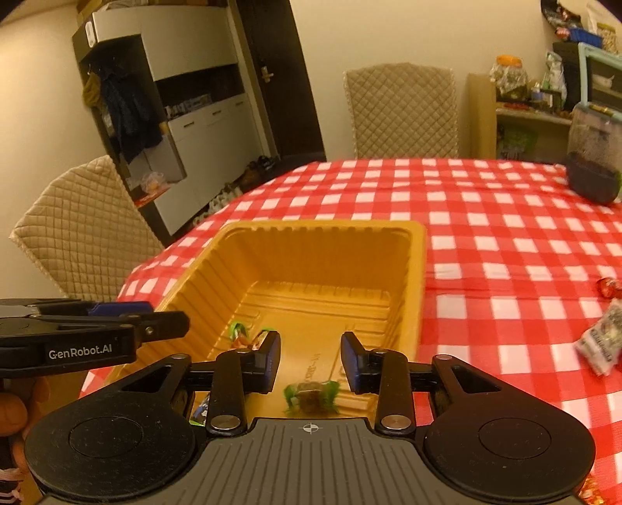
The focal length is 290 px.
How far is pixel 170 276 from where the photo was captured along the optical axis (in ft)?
1.245

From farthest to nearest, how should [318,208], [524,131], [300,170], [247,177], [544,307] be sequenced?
[247,177] → [524,131] → [300,170] → [318,208] → [544,307]

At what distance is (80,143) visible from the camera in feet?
4.809

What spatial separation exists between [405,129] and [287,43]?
91.48 inches

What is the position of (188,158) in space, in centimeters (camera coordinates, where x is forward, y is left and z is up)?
(211.2, 99.3, 90.0)

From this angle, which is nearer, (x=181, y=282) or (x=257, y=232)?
(x=181, y=282)

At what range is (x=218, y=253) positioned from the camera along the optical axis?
0.983ft

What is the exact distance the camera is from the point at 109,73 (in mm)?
1365

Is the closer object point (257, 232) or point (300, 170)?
point (257, 232)

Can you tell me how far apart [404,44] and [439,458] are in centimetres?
140.5

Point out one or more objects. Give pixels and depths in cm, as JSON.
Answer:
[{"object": "green-fringed sweet", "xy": [311, 397], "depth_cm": 19.1}, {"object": "cloth", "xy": [486, 241], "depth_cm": 30.8}]

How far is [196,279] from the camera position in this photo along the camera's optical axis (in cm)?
27.1

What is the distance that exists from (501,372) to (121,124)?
235.3 centimetres

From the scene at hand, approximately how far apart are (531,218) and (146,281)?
0.575m

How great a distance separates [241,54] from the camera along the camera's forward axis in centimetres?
242.7

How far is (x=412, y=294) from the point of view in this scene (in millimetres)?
189

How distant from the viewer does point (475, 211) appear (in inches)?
14.11

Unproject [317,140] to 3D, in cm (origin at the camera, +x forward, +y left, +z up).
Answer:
(298.4, -8.3, 140.2)
